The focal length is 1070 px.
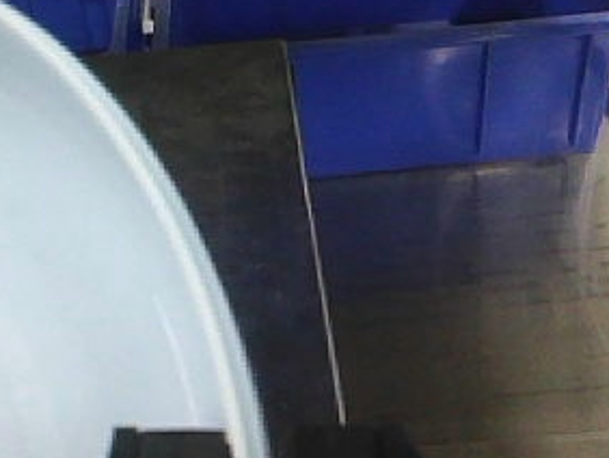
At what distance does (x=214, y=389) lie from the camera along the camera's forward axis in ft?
0.44

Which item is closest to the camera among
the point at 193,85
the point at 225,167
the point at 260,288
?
the point at 260,288

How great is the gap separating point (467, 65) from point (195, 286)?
991mm

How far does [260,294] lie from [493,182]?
2.517 ft

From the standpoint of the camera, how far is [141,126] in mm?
517

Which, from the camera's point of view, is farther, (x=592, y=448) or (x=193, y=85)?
(x=592, y=448)

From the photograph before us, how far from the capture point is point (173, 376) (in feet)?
0.46

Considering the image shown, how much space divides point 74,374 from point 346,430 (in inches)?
2.06

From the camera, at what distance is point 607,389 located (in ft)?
3.00

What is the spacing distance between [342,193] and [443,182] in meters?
0.11

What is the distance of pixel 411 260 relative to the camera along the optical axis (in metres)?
1.07

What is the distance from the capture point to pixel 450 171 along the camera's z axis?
1175 millimetres

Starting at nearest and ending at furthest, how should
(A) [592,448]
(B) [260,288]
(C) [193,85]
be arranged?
(B) [260,288], (C) [193,85], (A) [592,448]

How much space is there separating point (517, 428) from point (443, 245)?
24.3 centimetres

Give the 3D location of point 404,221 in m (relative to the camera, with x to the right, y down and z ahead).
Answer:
(0.103, -0.007, 1.114)

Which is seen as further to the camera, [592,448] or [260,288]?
[592,448]

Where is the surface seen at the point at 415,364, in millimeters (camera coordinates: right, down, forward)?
(97, 118, 956)

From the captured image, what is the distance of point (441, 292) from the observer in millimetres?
1028

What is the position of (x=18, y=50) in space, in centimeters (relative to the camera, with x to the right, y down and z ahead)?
(-3.8, -2.4, 14.5)

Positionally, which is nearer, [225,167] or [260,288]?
[260,288]

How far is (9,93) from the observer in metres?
0.15

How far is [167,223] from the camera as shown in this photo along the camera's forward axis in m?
0.13

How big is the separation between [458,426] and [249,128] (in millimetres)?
462
